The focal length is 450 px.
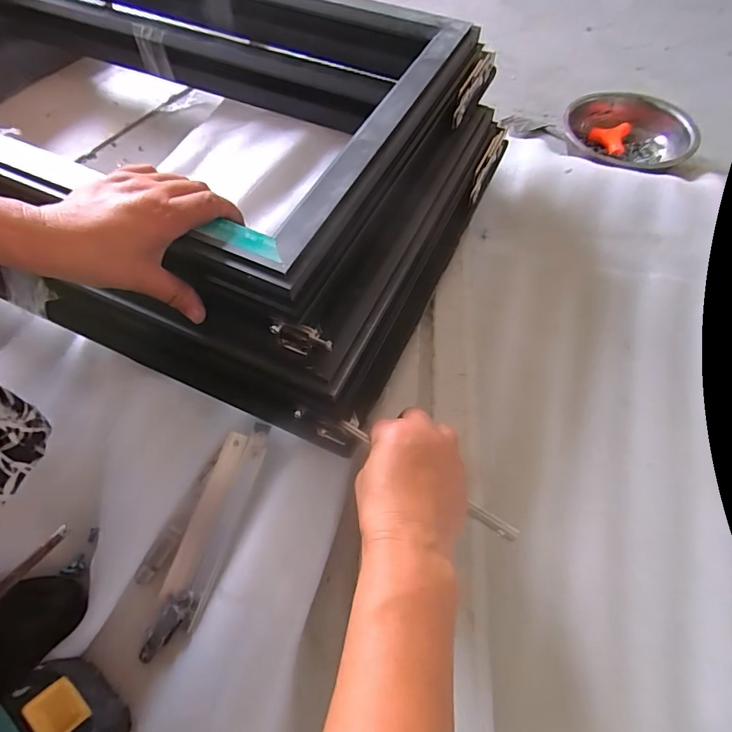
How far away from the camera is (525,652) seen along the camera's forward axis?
35.7 centimetres

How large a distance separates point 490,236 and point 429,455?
40.8cm

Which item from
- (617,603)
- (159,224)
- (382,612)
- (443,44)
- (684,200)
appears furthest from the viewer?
(684,200)

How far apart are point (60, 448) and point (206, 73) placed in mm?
534

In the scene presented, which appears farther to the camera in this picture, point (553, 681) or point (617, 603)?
point (617, 603)

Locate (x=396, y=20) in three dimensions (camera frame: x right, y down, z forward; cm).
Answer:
(3.5, -39.8, 51.3)

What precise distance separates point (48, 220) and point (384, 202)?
25.9cm

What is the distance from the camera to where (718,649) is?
376 mm

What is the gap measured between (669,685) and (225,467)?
41.9 centimetres

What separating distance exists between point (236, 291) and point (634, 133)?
682mm

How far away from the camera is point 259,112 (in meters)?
0.647

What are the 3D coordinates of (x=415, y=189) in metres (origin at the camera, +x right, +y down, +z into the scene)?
(0.049, -0.175, 0.440)

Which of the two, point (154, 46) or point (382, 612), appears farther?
point (154, 46)

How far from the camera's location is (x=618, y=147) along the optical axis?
668mm

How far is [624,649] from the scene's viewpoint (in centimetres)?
36.3

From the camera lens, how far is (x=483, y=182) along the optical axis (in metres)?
0.536

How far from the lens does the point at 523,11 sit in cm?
91.0

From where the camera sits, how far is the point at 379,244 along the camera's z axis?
1.334 feet

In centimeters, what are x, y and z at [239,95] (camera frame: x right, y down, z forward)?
(-18.1, -38.5, 63.5)

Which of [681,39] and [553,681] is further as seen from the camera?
[681,39]

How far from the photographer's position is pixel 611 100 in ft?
2.228

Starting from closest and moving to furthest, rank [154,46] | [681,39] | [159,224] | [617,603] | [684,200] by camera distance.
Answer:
[159,224] → [617,603] → [684,200] → [154,46] → [681,39]

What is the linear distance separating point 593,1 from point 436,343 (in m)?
0.941
